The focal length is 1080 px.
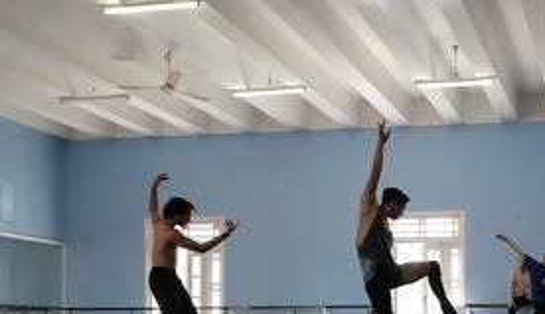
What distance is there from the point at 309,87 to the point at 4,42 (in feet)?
16.1

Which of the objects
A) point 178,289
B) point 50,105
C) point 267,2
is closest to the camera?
point 178,289

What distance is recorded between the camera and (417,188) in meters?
21.2

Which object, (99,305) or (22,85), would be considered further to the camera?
(99,305)

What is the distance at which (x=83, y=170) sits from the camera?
2334 cm

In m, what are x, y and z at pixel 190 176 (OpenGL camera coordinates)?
(-1.68, -0.42, -22.63)

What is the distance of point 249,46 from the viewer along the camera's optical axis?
50.1 ft

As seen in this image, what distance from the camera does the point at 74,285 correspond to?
905 inches

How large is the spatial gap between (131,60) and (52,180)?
23.6 ft

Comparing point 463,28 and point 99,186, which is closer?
point 463,28

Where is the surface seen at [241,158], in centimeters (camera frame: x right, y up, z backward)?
(-62, -5, -2238)

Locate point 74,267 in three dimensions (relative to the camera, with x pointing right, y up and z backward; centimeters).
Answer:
(-415, -233, -2306)

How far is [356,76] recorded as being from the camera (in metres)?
16.9

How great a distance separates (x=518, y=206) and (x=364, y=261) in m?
13.6

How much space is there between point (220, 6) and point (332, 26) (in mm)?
2079

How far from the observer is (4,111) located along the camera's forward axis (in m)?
20.9

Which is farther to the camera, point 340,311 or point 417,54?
point 340,311

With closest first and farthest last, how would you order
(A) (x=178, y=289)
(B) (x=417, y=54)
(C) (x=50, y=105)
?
(A) (x=178, y=289) < (B) (x=417, y=54) < (C) (x=50, y=105)

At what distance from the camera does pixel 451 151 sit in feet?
69.3

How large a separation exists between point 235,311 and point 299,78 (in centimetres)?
634

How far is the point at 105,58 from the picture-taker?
16609 millimetres

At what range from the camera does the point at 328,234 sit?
21.6 m

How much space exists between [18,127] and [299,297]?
643 cm
